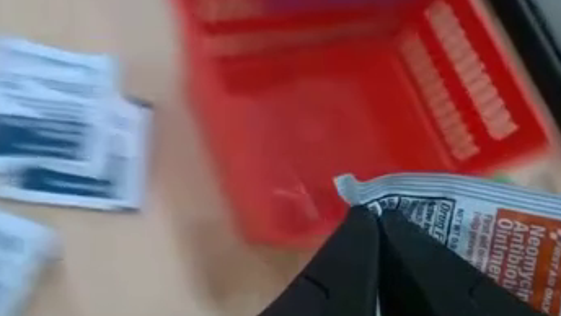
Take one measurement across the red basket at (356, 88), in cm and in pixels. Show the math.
True size ≈ 14.9 cm
Opposite edges: (199, 126), (487, 16)
Apparent size = sqrt((487 - 199)^2 + (126 - 16)^2) = 308 px
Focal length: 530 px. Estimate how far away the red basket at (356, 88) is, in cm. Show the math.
Distance = focal length * true size / apparent size = 530 * 14.9 / 308 = 25.6 cm
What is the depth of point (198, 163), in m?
0.231
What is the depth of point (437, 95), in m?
0.286
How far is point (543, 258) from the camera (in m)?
0.125
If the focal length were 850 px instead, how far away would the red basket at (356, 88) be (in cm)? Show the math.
Distance = focal length * true size / apparent size = 850 * 14.9 / 308 = 41.1 cm
